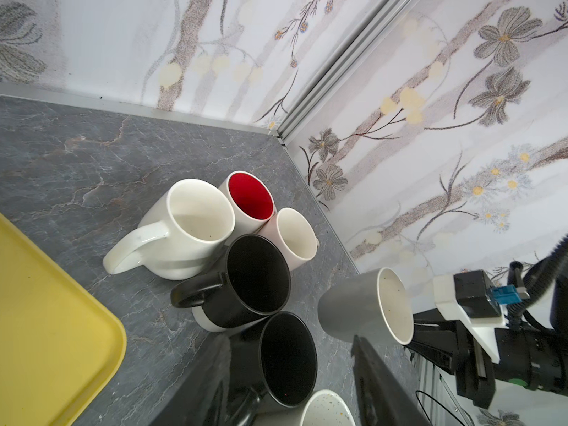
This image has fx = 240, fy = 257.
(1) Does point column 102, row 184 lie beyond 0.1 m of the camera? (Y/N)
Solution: Y
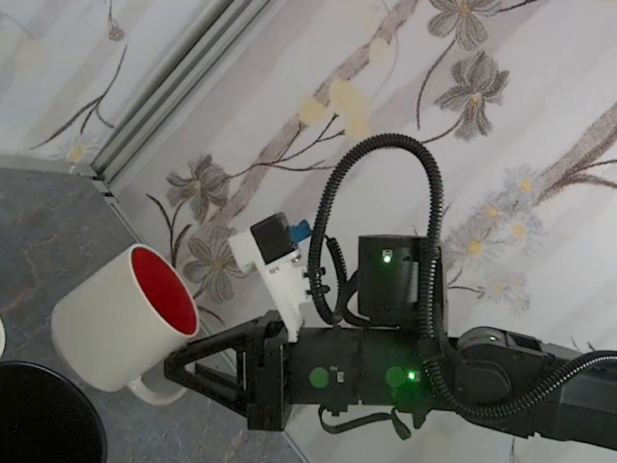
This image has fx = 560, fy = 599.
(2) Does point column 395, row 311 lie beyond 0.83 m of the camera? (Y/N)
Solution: N
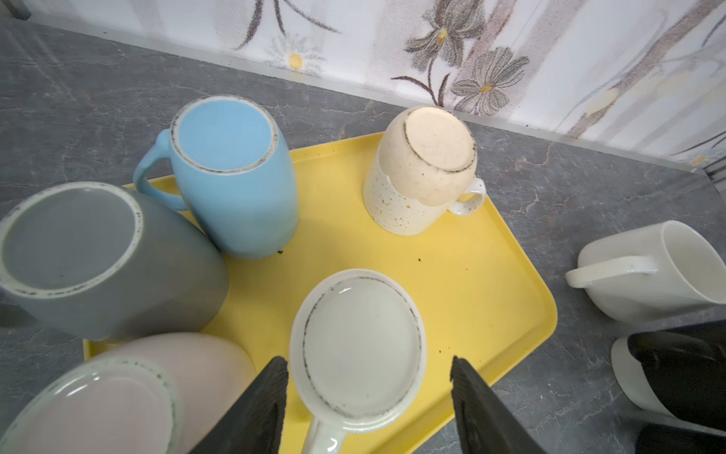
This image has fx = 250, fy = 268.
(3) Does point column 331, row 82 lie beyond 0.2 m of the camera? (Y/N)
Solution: Y
